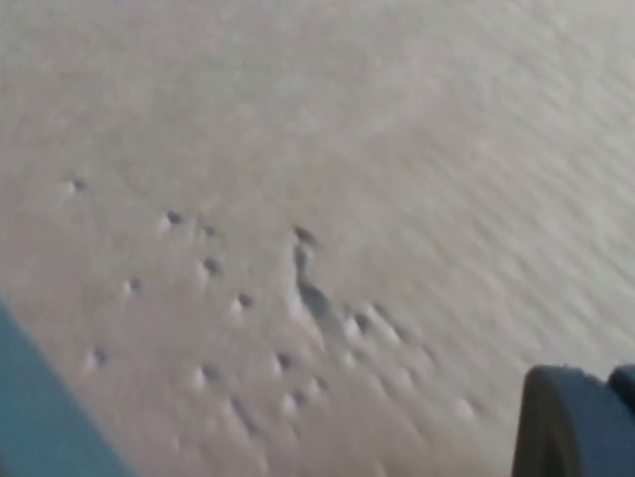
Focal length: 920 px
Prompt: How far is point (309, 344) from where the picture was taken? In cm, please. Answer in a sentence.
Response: In this image, the depth of point (309, 344) is roughly 13.4 centimetres.

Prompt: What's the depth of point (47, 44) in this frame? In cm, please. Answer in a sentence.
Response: Point (47, 44) is at a depth of 15.9 centimetres.

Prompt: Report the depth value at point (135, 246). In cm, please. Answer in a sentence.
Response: Looking through the camera, point (135, 246) is about 13.9 centimetres away.

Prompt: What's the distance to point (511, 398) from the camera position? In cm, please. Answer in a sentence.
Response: Point (511, 398) lies at roughly 13.4 centimetres from the camera.

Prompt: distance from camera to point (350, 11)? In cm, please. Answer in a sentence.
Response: From the viewpoint of this photo, point (350, 11) is 17.2 centimetres away.

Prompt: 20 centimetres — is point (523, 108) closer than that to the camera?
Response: Yes

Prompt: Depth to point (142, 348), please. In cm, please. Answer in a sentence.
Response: The range from the camera to point (142, 348) is 13.1 centimetres.

